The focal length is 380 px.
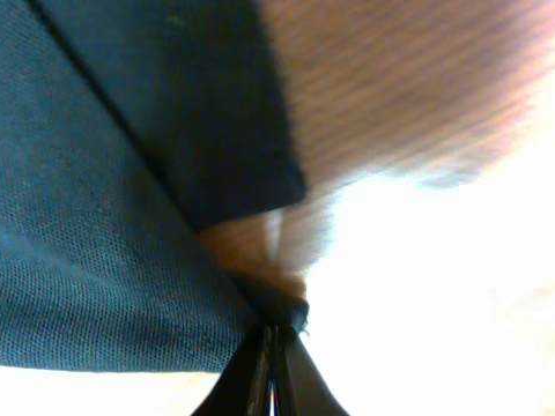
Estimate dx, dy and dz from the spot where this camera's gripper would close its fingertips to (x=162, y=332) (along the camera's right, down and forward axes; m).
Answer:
(-0.028, -0.002, 0.004)

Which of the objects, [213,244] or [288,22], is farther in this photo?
[213,244]

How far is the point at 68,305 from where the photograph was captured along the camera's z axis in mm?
98

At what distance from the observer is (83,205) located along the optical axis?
0.275 ft

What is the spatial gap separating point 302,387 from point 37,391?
116mm

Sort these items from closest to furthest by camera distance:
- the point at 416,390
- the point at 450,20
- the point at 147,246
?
the point at 450,20, the point at 147,246, the point at 416,390

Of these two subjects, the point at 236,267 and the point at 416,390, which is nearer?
the point at 236,267

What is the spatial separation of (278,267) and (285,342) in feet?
0.07

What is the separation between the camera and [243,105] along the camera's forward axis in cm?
7.5

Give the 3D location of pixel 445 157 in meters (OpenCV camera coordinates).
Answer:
(0.036, -0.011, 0.080)

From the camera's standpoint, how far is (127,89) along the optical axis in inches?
2.93

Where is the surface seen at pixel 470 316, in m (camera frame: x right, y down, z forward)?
(0.053, 0.030, 0.104)

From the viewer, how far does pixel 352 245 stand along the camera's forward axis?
0.307ft

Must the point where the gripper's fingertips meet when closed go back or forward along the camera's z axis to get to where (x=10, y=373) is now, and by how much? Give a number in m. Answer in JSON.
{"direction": "forward", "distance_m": 0.028}

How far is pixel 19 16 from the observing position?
6.7 cm

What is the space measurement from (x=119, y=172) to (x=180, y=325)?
0.139 feet

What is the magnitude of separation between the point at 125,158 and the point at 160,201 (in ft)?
0.04

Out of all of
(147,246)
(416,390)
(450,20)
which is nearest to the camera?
(450,20)

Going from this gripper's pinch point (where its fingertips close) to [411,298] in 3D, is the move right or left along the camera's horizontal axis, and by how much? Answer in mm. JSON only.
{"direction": "right", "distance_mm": 38}

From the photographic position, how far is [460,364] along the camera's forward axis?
0.12 metres

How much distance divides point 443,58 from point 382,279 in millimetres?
55

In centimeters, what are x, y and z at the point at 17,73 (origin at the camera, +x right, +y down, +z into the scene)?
(-5.1, -2.7, 7.2)

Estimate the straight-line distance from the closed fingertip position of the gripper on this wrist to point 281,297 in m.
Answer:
0.01

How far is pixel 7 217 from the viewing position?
0.278 ft

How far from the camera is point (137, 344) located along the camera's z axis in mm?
101

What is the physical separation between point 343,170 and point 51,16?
64 mm

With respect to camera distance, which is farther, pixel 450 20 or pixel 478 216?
pixel 478 216
